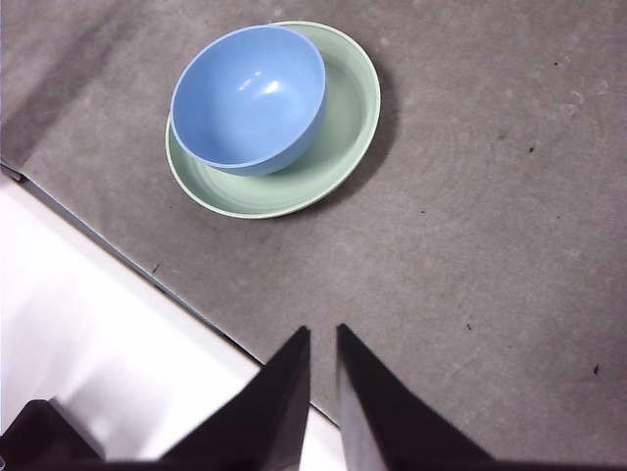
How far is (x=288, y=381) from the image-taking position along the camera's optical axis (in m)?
0.09

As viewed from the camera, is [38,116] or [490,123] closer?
[490,123]

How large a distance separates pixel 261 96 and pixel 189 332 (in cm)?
22.1

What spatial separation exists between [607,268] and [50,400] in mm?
447

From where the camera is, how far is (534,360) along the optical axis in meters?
0.30

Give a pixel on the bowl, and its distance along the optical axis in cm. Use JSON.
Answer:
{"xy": [250, 96], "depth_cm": 41.4}

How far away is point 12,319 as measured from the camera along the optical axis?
1.349 ft

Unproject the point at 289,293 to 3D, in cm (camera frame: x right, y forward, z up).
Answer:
(-2.6, 35.5, -4.8)

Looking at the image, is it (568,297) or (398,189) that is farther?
(398,189)

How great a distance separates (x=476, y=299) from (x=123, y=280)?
0.983 feet

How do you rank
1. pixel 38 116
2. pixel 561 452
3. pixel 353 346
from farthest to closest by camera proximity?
pixel 38 116
pixel 561 452
pixel 353 346

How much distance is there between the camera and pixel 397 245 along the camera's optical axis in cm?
34.7

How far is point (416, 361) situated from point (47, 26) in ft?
1.92

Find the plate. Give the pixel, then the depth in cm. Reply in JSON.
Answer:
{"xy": [348, 118], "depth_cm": 39.2}

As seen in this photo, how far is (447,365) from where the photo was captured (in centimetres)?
31.0

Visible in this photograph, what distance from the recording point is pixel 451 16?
1.335 feet

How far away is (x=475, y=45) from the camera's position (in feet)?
1.28

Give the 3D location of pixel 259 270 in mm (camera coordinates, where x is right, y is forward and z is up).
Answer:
(-52, 369, -30)

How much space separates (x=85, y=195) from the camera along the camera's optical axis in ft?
1.45
